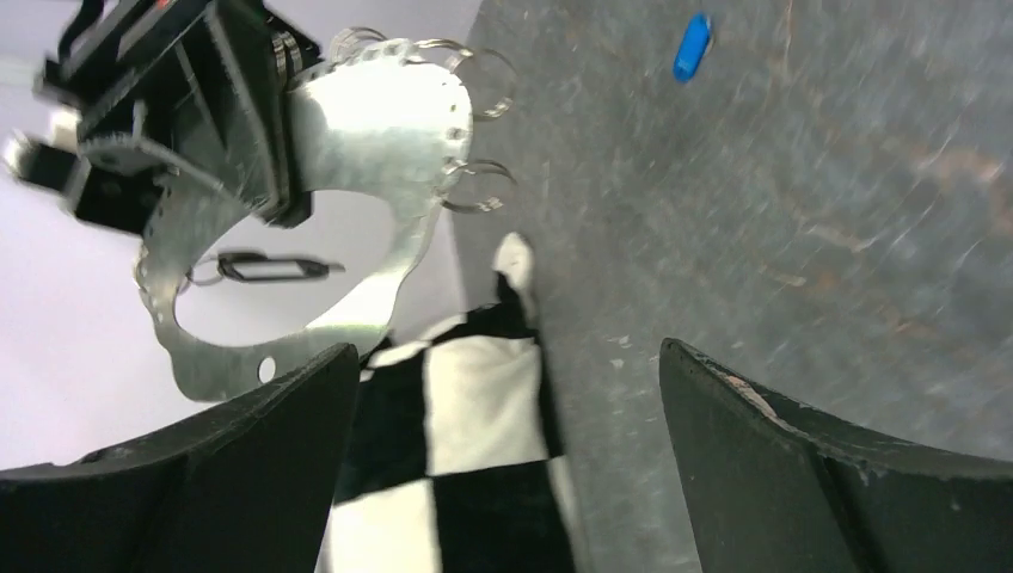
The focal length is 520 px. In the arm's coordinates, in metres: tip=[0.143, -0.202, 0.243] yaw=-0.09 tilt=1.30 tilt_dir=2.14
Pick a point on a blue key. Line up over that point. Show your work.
Blue key: pixel (694, 44)
Going straight down, the gripper lands at: (956, 319)
Offset right in the image ~ -0.160 m
Offset up in the image ~ 0.195 m
Image right, in the arm's axes = (cos(yaw), sin(yaw)) = (cos(-0.09), sin(-0.09)) = (0.996, -0.090)
Image up, in the arm's axes = (-sin(yaw), cos(yaw)) = (0.090, 0.996)
Move = offset right * image right + offset up * image up = -0.160 * (0.996, -0.090) + 0.195 * (0.090, 0.996) = (-0.142, 0.209) m
Goal = tip + move = (0.143, -0.202) + (-0.142, 0.209) = (0.001, 0.007) m
Length of the move = sqrt((-0.142)**2 + 0.209**2) = 0.253 m
Lined up to begin with (within 0.02 m)? 0.253 >= 0.02, so no
